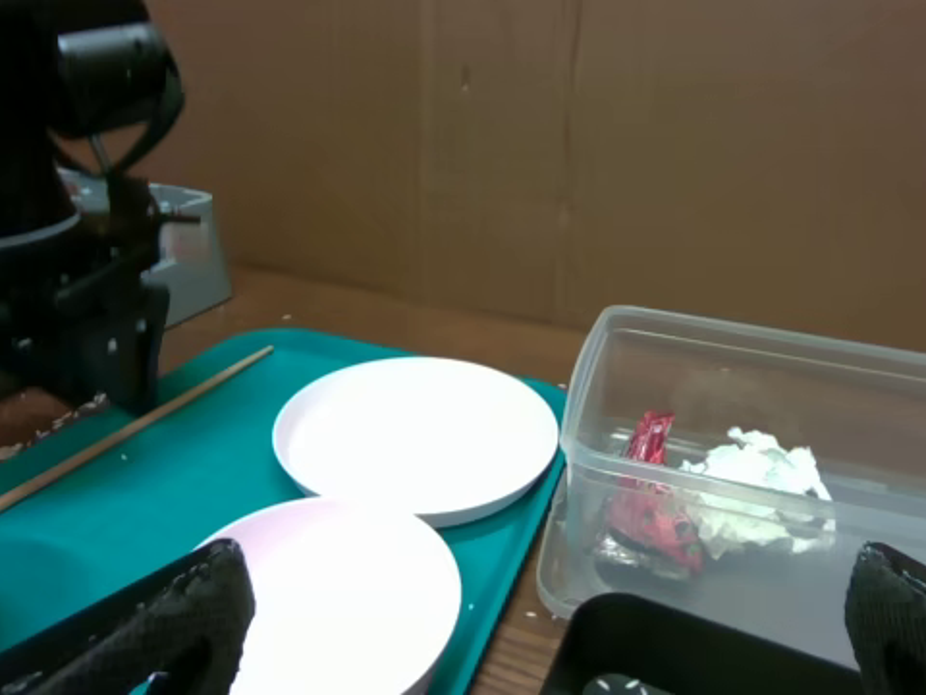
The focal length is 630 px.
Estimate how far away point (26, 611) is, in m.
0.288
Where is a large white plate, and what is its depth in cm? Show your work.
Pixel: (421, 433)
Edge pixels: (288, 402), (544, 468)
Size in pixels = sqrt((544 - 288)^2 + (468 - 402)^2) = 264 px
Actual size ≈ 18.2 cm
Depth = focal length * actual size / size in pixels = 630 * 18.2 / 264 = 43.4 cm
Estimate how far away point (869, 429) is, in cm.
42.2
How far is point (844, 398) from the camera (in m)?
0.417
